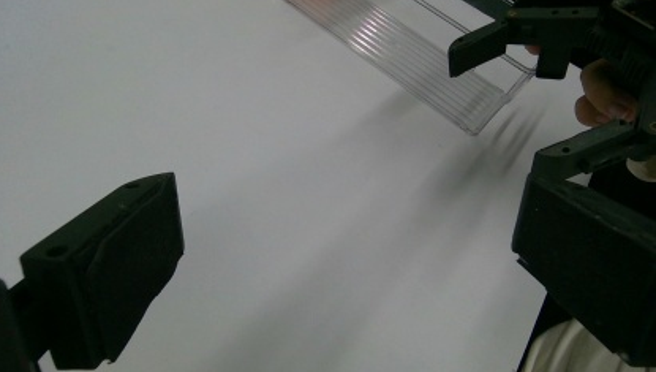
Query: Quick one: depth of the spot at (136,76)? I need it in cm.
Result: 25.2 centimeters or so.
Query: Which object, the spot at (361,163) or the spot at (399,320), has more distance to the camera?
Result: It would be the spot at (361,163).
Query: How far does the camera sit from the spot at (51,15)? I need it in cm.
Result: 26.5 centimeters or so.
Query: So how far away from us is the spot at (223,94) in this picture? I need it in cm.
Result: It's 26.4 centimeters away.
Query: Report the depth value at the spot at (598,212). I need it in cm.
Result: 7.1 centimeters.
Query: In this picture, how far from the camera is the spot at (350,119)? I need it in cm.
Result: That's 28.4 centimeters.
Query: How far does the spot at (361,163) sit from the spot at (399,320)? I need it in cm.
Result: Close to 11.4 centimeters.
